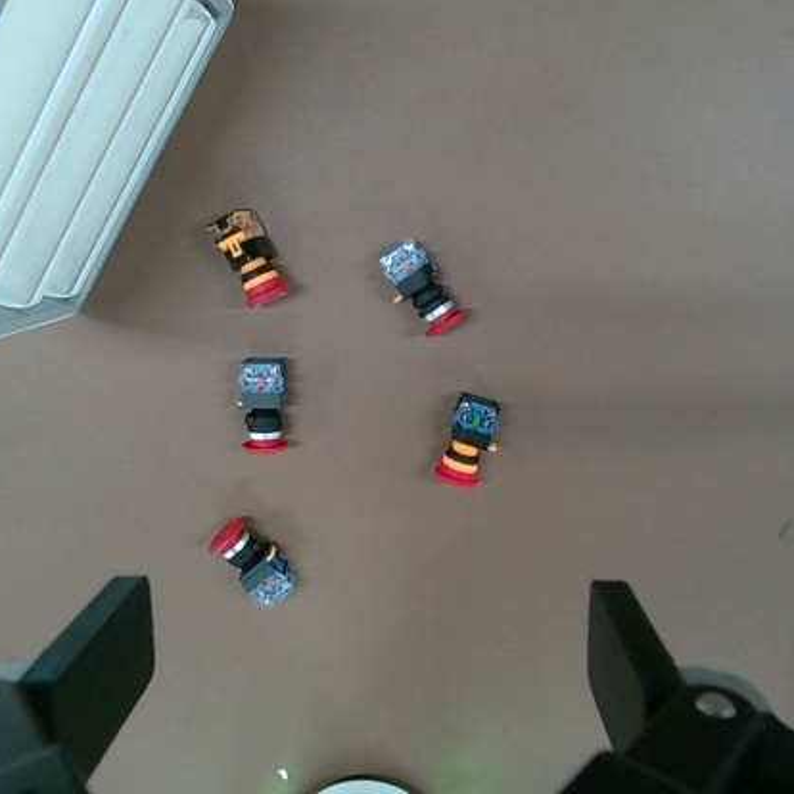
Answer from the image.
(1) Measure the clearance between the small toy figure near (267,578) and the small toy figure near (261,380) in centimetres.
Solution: 6.5 centimetres
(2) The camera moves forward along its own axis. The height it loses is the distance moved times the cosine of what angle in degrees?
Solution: 14°
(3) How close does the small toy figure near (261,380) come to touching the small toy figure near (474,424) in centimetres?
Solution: 12.9 centimetres
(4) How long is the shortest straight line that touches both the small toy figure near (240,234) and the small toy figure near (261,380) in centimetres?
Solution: 4.3 centimetres
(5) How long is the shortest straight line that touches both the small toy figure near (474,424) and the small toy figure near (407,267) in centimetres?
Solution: 5.8 centimetres
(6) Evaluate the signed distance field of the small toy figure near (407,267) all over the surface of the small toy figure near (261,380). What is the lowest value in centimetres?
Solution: 10.7 centimetres
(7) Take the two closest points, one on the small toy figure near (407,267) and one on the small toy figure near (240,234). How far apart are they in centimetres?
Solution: 7.6 centimetres
